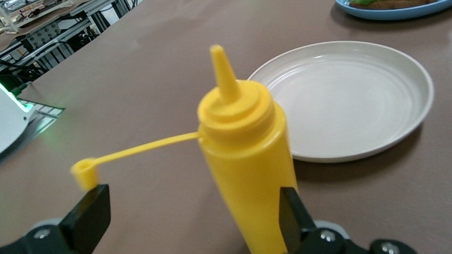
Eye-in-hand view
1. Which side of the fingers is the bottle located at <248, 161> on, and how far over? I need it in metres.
0.026 to the right
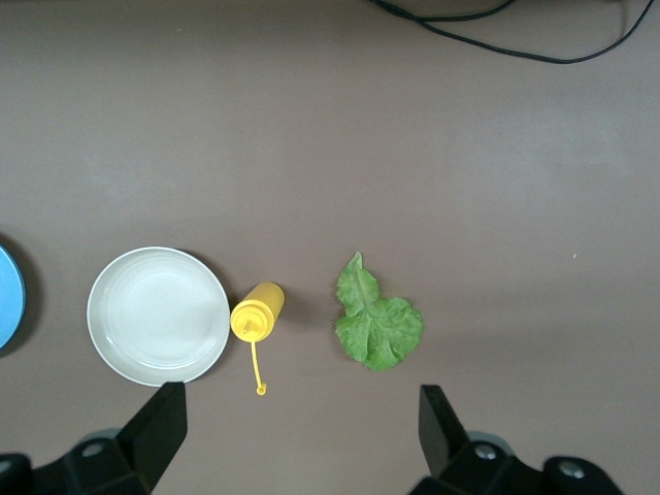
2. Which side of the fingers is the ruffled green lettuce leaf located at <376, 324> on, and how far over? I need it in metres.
0.078 to the right
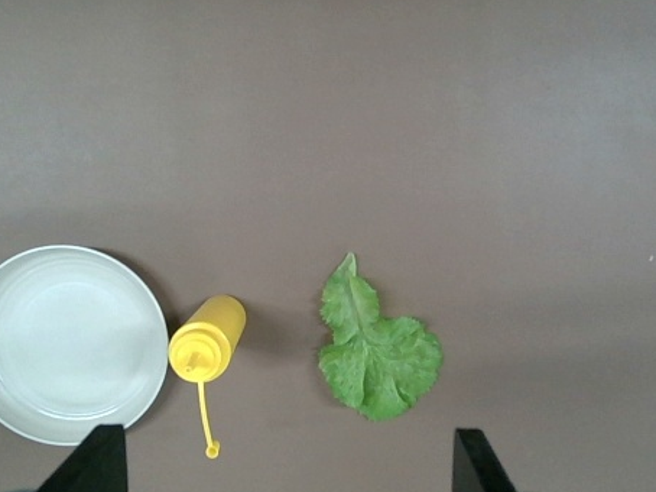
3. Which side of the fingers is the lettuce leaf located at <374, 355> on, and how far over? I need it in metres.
0.058 to the right
